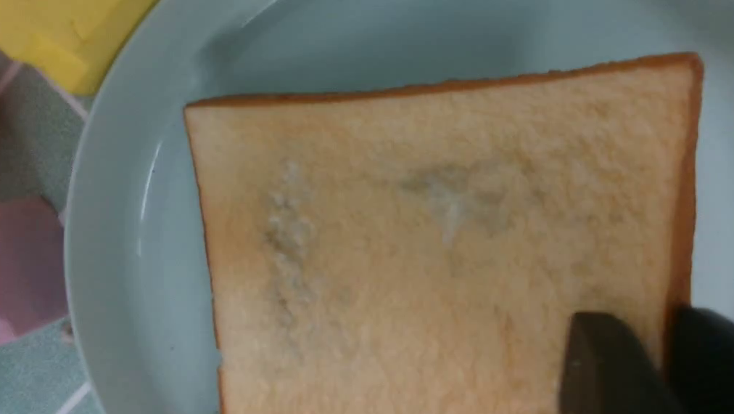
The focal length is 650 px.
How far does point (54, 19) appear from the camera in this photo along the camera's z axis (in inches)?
5.93

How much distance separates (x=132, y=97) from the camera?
0.172 meters

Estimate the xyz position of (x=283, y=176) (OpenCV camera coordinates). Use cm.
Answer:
(-1.5, -0.6, 11.7)

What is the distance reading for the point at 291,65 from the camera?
0.175 meters

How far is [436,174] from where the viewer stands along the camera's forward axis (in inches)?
4.27

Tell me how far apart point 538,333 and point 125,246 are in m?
0.123

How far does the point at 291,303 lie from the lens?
0.121 meters

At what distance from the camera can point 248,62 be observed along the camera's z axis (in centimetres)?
17.7

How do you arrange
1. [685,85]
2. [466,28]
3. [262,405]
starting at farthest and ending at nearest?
[466,28] > [262,405] > [685,85]

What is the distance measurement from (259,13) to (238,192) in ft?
0.232

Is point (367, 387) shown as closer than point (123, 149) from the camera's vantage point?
Yes

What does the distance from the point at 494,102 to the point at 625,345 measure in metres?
0.043

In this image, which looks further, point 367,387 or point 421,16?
point 421,16

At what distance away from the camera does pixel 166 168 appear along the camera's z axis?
0.607 ft

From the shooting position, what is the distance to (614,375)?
9.4cm

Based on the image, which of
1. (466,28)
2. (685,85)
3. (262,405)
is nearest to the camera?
(685,85)

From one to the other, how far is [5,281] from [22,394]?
54 millimetres

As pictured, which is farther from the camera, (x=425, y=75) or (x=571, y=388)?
(x=425, y=75)

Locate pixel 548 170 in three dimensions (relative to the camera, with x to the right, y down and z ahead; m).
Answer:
(0.029, -0.006, 0.103)

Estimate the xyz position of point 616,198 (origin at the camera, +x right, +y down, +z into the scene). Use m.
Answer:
(0.039, -0.001, 0.100)

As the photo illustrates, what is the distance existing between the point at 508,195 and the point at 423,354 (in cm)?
3.1

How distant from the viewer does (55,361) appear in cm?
20.1

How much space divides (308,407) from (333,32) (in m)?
0.096
